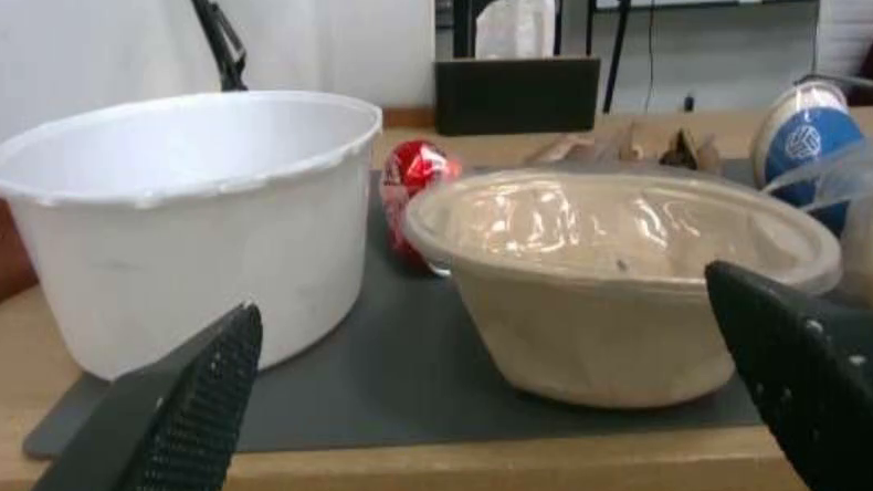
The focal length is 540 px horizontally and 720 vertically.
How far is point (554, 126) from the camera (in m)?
0.763
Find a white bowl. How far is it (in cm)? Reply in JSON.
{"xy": [585, 334], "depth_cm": 23.3}
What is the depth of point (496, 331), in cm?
26.0
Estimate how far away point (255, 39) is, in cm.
82.1
